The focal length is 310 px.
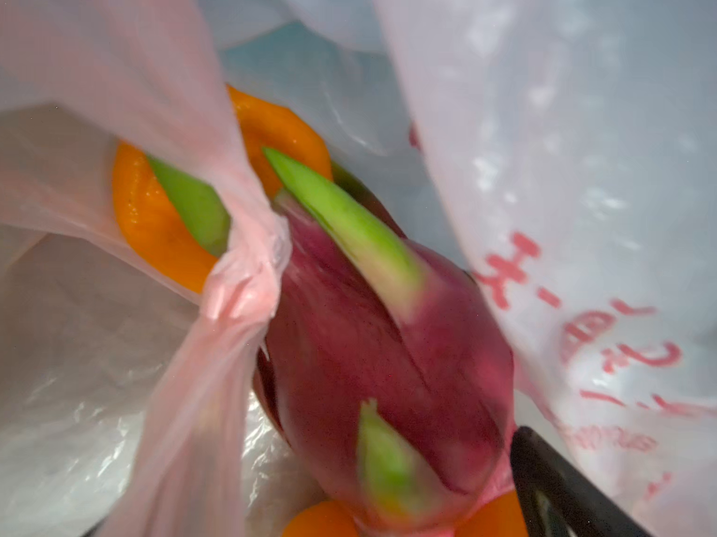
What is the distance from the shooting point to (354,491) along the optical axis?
0.270 feet

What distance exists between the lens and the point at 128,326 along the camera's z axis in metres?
0.141

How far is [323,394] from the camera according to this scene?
8.0cm

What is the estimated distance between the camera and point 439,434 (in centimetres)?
7.8

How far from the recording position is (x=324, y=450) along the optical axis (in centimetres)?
8.4

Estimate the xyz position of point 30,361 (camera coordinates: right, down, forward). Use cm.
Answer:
(-13.4, 3.6, 13.2)

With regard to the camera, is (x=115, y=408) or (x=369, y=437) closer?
(x=369, y=437)

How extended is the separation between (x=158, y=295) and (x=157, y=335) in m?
0.017

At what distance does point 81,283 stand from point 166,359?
45 mm

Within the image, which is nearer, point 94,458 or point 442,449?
point 442,449

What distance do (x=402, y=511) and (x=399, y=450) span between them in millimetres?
18

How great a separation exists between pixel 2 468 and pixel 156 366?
62mm

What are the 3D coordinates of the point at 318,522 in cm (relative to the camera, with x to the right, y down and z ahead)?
(-1.6, 9.7, 12.9)

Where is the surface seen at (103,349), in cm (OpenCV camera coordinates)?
(-10.9, 3.2, 13.9)

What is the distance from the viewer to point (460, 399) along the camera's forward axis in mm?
80

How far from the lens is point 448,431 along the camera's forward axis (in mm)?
79

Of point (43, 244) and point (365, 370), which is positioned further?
point (43, 244)

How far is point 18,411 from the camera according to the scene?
13.1 centimetres

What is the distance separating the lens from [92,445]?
136mm

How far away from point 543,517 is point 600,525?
0.024m

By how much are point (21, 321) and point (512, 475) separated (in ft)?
0.631
